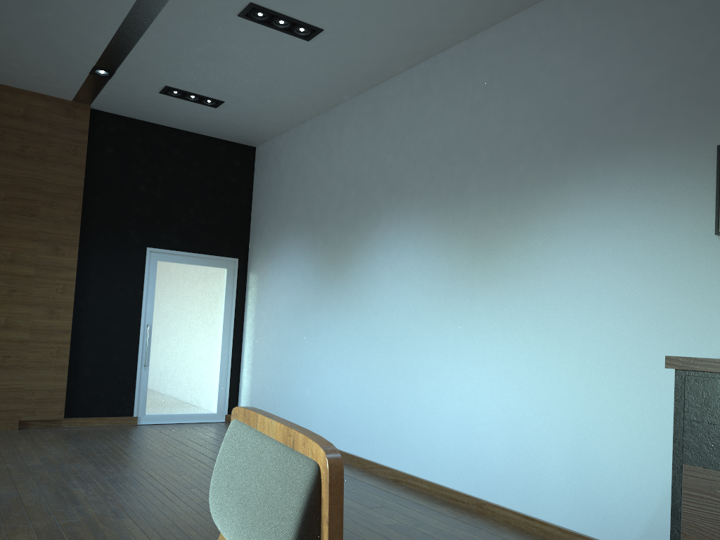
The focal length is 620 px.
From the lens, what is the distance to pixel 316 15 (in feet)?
16.0

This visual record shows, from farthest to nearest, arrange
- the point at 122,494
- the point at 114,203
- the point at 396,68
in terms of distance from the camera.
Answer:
1. the point at 114,203
2. the point at 396,68
3. the point at 122,494

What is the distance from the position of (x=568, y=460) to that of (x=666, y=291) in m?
1.23

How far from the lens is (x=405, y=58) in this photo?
5531mm

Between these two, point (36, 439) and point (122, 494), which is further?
point (36, 439)

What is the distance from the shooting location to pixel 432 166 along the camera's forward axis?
5341mm

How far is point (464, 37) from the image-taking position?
508 cm

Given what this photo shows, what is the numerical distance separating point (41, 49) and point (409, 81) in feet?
11.3

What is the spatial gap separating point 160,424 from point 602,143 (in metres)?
6.04

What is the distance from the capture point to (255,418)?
91cm

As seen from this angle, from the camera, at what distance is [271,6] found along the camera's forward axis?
4.78 meters

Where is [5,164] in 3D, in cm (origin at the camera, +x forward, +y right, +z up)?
(673, -383, 145)

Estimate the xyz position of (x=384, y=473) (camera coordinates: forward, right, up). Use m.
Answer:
(5.49, 0.22, -1.54)

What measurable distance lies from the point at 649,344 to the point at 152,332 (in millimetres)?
5904

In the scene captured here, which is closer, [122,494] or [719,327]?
[719,327]

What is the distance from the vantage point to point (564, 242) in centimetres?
415

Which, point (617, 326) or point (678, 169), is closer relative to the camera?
point (678, 169)

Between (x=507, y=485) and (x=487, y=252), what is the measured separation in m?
1.70

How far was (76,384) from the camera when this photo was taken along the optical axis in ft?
23.6

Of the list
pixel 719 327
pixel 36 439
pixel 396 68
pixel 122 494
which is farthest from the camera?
pixel 36 439

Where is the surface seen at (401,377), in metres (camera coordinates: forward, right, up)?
(5.46, 0.37, -0.69)

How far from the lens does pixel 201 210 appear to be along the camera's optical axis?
8.05 m

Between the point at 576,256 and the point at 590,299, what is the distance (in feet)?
0.98
